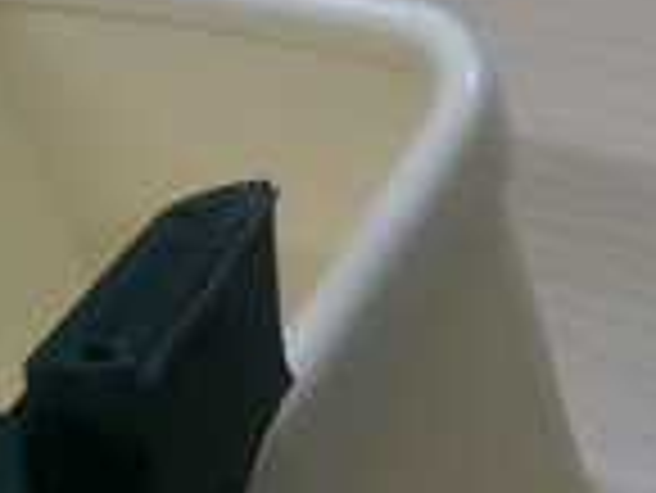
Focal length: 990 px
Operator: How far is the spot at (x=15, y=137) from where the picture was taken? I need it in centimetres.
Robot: In camera coordinates, the spot at (x=15, y=137) has a depth of 25.4 cm.
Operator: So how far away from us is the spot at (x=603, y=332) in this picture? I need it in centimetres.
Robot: In this image, the depth of the spot at (x=603, y=332) is roughly 27.8 cm.
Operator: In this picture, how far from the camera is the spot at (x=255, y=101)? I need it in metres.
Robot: The camera is separated from the spot at (x=255, y=101) by 0.207 m.
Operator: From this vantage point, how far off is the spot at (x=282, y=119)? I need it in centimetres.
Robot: The range from the camera to the spot at (x=282, y=119) is 20.6 cm.
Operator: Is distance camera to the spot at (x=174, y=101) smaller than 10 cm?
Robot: no
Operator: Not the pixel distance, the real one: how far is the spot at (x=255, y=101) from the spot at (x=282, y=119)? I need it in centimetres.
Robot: A straight line from the spot at (x=255, y=101) to the spot at (x=282, y=119) would be 0.7 cm long.
